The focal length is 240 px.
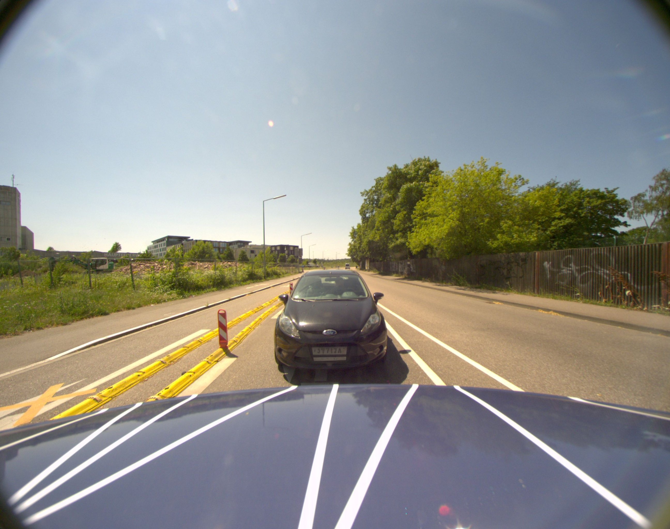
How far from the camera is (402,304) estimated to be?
10.2 meters

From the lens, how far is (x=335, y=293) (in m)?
4.93

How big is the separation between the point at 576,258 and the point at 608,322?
12.3ft

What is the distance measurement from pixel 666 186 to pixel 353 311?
7732 cm

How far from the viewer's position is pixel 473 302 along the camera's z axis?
10856 mm

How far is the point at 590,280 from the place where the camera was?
8.76 meters

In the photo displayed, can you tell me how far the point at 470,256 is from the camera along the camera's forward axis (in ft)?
50.9

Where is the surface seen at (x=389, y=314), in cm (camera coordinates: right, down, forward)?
(181, 160, 797)

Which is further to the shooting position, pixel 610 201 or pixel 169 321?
pixel 610 201

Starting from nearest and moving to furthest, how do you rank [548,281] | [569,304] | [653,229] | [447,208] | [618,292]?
[618,292] < [569,304] < [548,281] < [447,208] < [653,229]

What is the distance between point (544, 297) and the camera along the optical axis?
1027 centimetres

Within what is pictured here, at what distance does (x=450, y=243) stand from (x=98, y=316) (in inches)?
657

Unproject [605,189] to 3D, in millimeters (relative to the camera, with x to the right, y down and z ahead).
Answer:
(50902, -14560, 44436)

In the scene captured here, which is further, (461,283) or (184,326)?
(461,283)

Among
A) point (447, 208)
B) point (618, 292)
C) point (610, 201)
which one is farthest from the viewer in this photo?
point (610, 201)

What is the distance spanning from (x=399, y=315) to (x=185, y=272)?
1186cm

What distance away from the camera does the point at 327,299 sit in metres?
5.88

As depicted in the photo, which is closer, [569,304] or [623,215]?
[569,304]

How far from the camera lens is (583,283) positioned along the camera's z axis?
354 inches

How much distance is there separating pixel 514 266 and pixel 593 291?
3.60 metres

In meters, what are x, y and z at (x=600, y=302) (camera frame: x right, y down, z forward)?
(9.48, 1.27, 8.44)

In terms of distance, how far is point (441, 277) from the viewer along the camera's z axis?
63.1 feet

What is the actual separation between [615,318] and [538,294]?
4.18 meters
